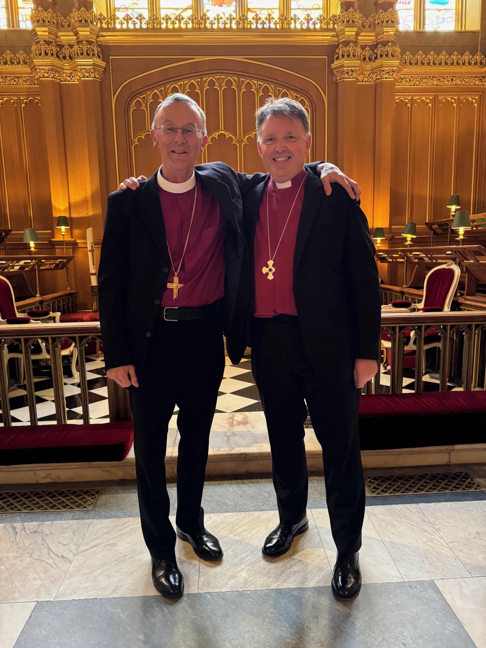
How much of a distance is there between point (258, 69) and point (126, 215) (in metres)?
7.54

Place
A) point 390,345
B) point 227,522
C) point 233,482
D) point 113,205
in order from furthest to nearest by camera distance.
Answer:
1. point 390,345
2. point 233,482
3. point 227,522
4. point 113,205

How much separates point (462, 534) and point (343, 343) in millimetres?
1096

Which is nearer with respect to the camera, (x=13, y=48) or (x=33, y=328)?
(x=33, y=328)

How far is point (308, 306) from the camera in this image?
1.60m

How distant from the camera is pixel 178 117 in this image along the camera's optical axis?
5.22ft

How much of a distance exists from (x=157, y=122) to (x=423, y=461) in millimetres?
2272

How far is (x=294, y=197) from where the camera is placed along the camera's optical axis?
1.72 m

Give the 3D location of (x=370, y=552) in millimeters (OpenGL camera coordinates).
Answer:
(526, -946, -1878)

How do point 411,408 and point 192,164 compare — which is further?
point 411,408

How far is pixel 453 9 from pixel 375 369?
10398 mm

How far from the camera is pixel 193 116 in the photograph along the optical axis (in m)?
1.61

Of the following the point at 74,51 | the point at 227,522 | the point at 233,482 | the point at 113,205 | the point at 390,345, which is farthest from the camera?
the point at 74,51

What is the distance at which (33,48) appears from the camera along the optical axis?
7.53m

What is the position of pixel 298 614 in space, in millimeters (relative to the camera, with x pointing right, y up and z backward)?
(192, -998, -1562)

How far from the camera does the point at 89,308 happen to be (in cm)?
836

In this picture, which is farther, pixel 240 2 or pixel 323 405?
pixel 240 2

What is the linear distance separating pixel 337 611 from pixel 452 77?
9853 mm

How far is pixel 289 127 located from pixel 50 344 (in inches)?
75.0

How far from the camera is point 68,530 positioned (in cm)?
208

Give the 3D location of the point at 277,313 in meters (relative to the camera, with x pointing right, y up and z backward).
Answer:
(0.13, 0.04, -1.70)

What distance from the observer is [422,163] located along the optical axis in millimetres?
8984

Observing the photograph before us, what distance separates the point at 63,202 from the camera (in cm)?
809
